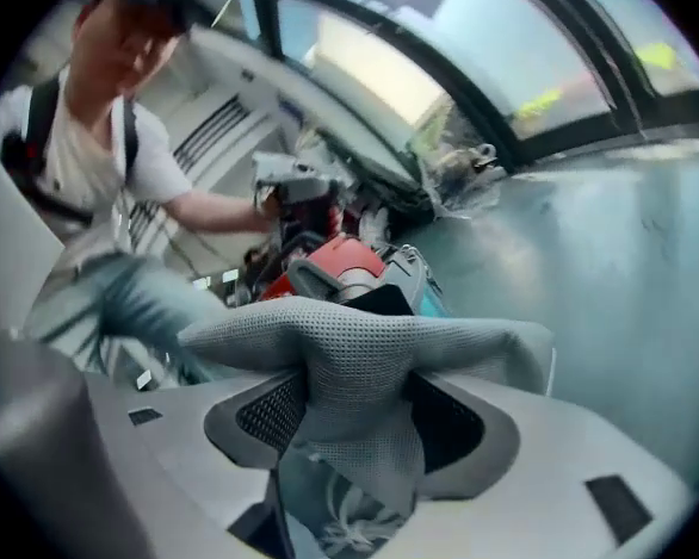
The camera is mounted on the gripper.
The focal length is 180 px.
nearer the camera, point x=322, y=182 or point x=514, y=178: Point x=322, y=182.
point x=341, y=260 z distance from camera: 8.6 in.
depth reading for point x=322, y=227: 10.8 in.
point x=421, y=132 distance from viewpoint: 42.6 in.
